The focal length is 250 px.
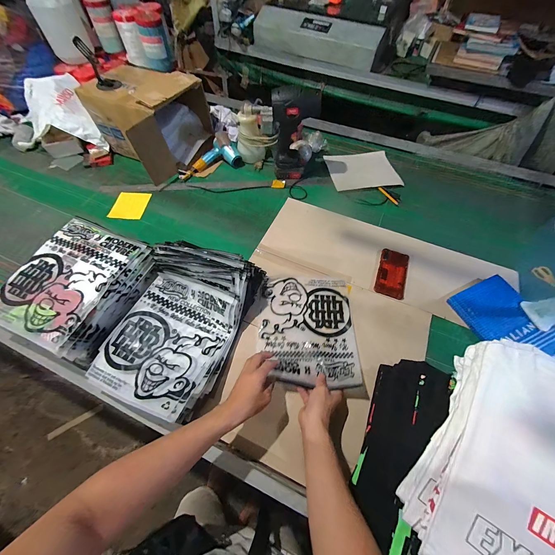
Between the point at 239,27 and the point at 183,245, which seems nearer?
the point at 183,245

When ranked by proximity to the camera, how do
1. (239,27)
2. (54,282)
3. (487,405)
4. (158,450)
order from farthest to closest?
(239,27), (54,282), (158,450), (487,405)

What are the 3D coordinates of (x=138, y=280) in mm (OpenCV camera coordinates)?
(-375, 7, 673)

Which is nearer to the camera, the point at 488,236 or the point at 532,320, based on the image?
the point at 532,320

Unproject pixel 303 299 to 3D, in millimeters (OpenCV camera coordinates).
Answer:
(72, 62, 699)

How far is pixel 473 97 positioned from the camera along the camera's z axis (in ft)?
4.347

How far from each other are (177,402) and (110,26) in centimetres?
168.1

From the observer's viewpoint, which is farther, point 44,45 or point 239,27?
point 239,27

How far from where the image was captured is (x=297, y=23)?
1517 mm

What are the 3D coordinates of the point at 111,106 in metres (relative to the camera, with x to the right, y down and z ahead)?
(-0.559, -0.576, 0.845)

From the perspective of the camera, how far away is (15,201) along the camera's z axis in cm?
88.1

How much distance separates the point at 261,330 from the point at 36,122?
49.67 inches

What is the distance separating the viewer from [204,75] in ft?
7.190

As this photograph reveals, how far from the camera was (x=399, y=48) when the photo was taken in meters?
1.673

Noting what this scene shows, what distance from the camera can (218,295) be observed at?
2.055 feet

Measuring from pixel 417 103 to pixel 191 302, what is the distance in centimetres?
176.0

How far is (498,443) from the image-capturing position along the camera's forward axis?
284 mm

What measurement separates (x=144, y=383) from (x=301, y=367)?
34.4 centimetres

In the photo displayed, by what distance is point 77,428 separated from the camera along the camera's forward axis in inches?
51.12

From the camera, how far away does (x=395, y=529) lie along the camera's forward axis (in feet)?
1.191

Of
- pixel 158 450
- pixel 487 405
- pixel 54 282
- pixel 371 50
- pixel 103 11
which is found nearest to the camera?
pixel 487 405

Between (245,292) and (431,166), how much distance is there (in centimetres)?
99.3

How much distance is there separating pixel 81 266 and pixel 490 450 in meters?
0.832
